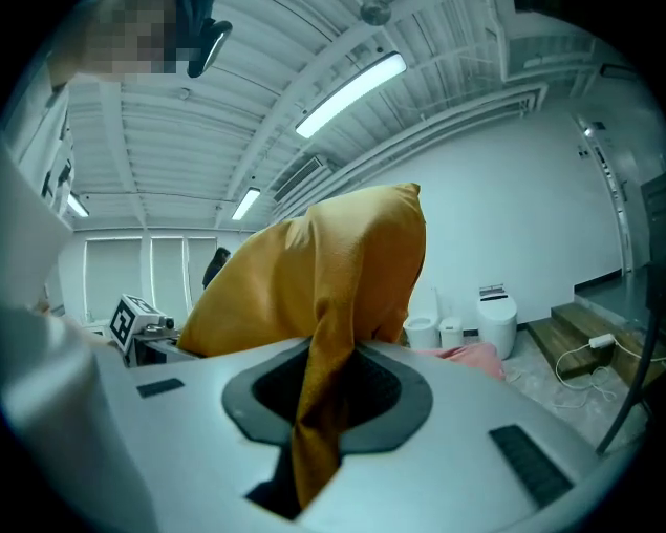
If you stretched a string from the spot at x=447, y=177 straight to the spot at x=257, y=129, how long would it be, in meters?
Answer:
The distance of the spot at x=447, y=177 from the spot at x=257, y=129 is about 2.42 m.
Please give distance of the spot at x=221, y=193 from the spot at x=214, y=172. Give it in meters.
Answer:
The estimated distance from the spot at x=214, y=172 to the spot at x=221, y=193 is 0.61 m.
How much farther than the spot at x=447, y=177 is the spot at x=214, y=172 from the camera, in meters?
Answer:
The depth gap between the spot at x=447, y=177 and the farther spot at x=214, y=172 is 0.27 m.
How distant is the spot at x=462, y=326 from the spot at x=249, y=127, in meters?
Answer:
The distance separating the spot at x=249, y=127 and the spot at x=462, y=326 is roughly 3.24 m.
